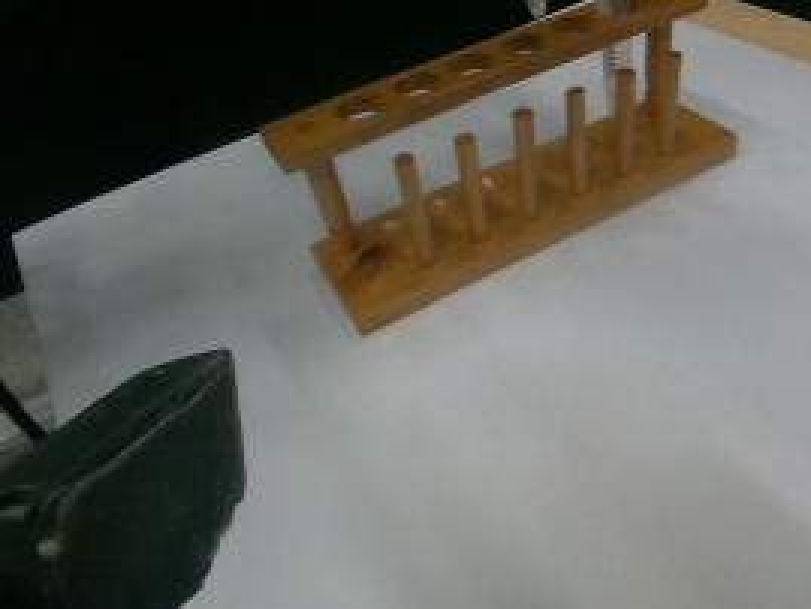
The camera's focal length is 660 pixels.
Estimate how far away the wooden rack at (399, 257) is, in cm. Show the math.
Real size ≈ 19.7 cm
Edge pixels: (326, 224), (680, 70)
Size in the image = √((680 - 326)² + (224 - 70)²) = 386 px
Distance from the camera = focal length × real size / size in the image = 660 × 19.7 / 386 = 33.7 cm
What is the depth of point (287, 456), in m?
0.272
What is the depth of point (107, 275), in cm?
37.7
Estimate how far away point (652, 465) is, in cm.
24.9
